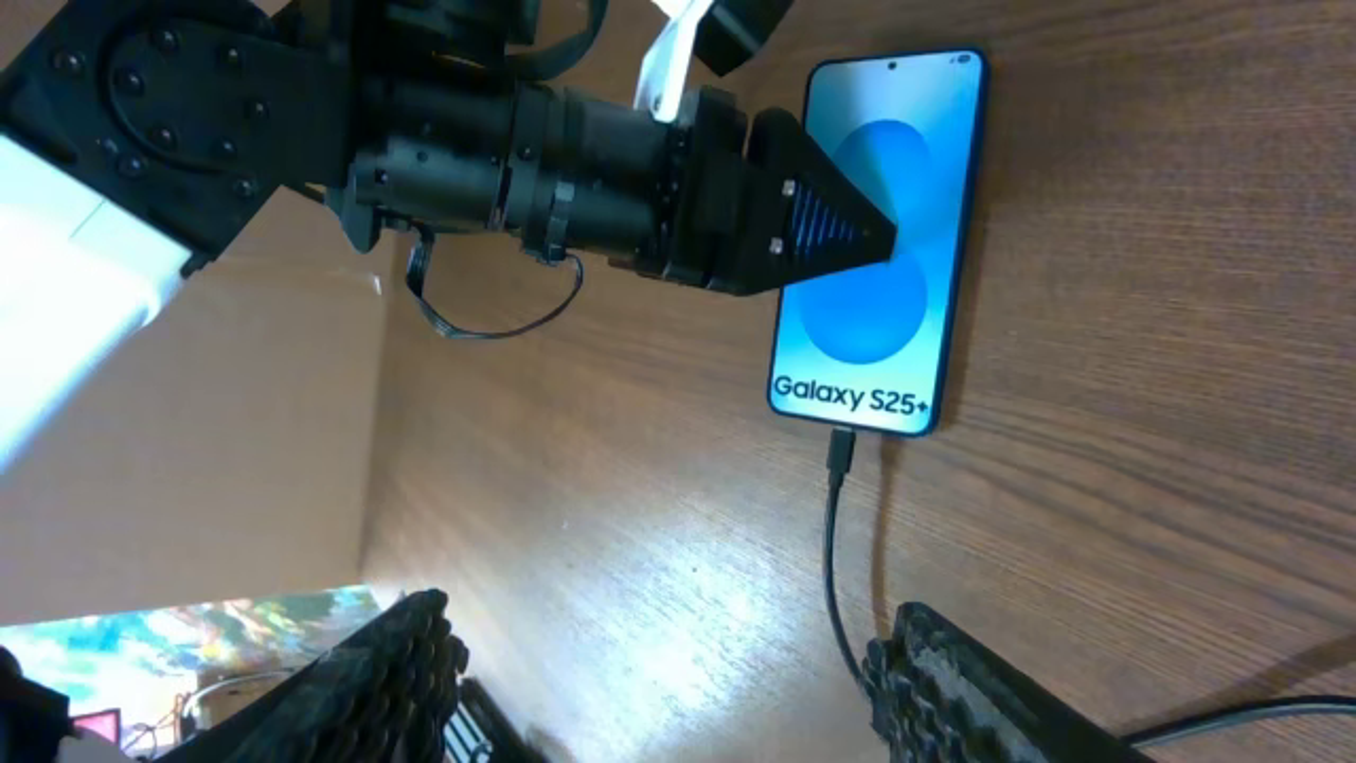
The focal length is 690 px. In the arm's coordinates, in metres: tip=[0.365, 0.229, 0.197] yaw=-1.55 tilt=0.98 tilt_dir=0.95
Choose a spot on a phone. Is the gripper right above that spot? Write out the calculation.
Phone: at (897, 104)
Spot straight below the gripper: (1146, 524)
Gap right in the picture ≈ -0.078 m
Gap up in the picture ≈ 0.171 m
Picture right, in the arm's axes = (cos(yaw), sin(yaw)) = (cos(-1.55), sin(-1.55)) = (0.021, -1.000)
Picture up, in the arm's axes = (-sin(yaw), cos(yaw)) = (1.000, 0.021)
Move = gap right × picture right + gap up × picture up = -0.078 × (0.021, -1.000) + 0.171 × (1.000, 0.021) = (0.169, 0.082) m
New position = tip + move = (0.365, 0.229) + (0.169, 0.082) = (0.534, 0.311) m
Length of the move = √(0.169² + 0.082²) = 0.188 m
Lined up (within 0.02 m)? 0.188 ≥ 0.02, so no
